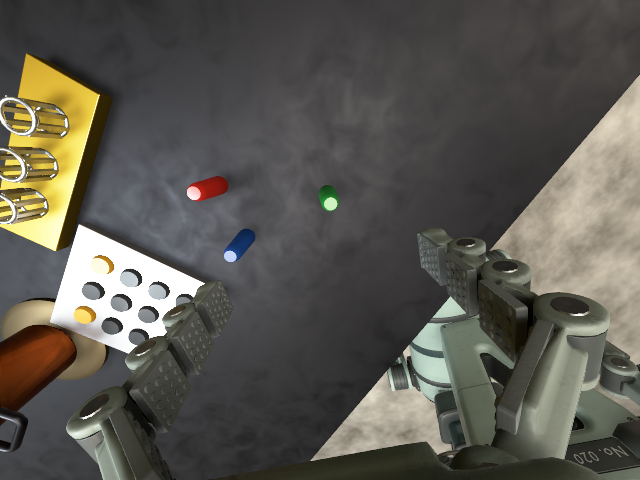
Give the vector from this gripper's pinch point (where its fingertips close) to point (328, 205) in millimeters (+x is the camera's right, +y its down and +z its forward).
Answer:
(11, -67, 197)

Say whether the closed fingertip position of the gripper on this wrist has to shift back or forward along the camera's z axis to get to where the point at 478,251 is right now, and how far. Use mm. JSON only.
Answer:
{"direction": "back", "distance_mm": 42}

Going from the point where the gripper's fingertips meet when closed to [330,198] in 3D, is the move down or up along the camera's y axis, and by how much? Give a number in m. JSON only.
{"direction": "up", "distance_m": 0.076}

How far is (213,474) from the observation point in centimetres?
66.8

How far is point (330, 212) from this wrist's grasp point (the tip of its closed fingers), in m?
0.306

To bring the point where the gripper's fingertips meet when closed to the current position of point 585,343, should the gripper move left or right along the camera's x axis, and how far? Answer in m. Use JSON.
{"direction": "right", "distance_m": 0.068}

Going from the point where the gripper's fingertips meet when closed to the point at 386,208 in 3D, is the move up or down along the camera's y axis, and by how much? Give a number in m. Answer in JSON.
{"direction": "up", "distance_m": 0.075}

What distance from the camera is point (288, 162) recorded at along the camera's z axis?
0.417 m

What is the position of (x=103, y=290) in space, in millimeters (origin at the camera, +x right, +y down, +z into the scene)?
(-402, 94, 464)

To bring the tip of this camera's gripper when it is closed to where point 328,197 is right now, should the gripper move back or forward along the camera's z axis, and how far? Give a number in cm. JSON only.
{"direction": "forward", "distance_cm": 19.5}

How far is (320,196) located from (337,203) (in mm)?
45

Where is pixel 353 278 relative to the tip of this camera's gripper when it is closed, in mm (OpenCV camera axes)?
(65, 56, 340)

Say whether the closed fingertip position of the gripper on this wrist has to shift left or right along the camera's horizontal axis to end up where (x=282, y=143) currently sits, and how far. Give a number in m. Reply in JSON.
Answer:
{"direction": "left", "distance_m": 0.061}

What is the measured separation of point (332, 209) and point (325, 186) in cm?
8.2

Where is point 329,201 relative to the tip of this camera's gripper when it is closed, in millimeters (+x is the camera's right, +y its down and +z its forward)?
(13, -72, 196)

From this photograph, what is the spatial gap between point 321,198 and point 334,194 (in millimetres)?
20

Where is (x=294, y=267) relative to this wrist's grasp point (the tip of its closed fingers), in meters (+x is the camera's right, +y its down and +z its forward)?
(-0.049, 0.033, 0.330)

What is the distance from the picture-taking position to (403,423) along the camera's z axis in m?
1.839

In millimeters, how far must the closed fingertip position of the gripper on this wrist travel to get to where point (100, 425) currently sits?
105

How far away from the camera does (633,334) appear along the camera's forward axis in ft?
5.312
